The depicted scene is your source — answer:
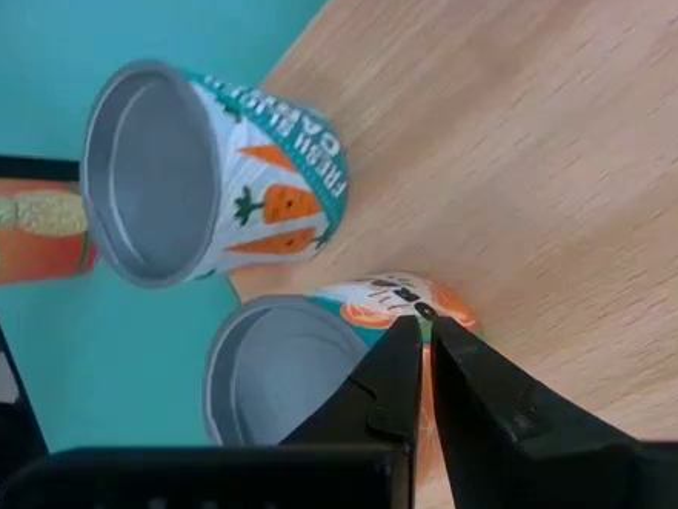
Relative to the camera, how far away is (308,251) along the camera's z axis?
0.184 metres

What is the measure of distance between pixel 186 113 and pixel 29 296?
0.341 m

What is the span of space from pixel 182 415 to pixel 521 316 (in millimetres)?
237

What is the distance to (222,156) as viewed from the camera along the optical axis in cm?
13.7

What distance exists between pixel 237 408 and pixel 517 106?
12.0 cm

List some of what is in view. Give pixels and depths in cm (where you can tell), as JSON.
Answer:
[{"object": "orange-labelled can", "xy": [282, 388]}, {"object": "carrot-labelled can", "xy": [189, 168], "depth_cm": 14.6}]

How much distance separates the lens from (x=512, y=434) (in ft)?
0.192

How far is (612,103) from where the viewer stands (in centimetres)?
13.0

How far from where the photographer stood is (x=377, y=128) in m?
0.172

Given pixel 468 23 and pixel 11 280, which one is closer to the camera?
pixel 468 23

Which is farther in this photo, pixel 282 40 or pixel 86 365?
pixel 86 365

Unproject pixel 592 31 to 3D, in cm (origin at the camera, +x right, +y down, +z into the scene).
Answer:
(6.9, -6.1, 13.1)

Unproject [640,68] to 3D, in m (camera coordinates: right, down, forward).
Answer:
(0.079, -0.049, 0.125)

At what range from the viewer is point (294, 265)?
0.197m

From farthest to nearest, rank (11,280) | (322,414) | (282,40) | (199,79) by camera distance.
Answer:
(11,280) → (282,40) → (199,79) → (322,414)

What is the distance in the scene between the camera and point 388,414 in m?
0.064

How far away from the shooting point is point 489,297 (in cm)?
15.4

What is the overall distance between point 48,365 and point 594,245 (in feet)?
1.335
